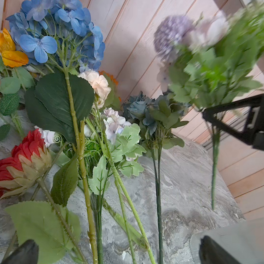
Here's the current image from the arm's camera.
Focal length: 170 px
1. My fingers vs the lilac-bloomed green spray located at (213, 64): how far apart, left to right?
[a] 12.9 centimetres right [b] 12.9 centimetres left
a
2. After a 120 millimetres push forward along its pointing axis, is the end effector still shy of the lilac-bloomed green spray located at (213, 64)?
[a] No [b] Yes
b
